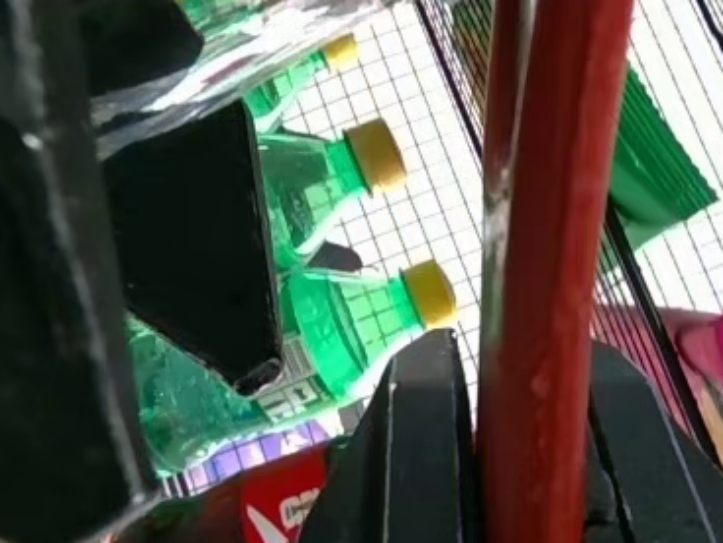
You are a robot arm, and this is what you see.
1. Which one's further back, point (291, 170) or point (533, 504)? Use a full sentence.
Of point (291, 170) and point (533, 504), the camera is farther from point (291, 170).
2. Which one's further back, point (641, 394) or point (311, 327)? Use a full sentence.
Of point (641, 394) and point (311, 327), the camera is farther from point (311, 327).
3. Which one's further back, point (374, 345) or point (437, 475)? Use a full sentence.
Of point (374, 345) and point (437, 475), the camera is farther from point (374, 345).
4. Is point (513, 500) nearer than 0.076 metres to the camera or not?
Yes.
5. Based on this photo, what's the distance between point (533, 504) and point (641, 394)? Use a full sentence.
distance from point (533, 504) to point (641, 394) is roughly 0.022 metres
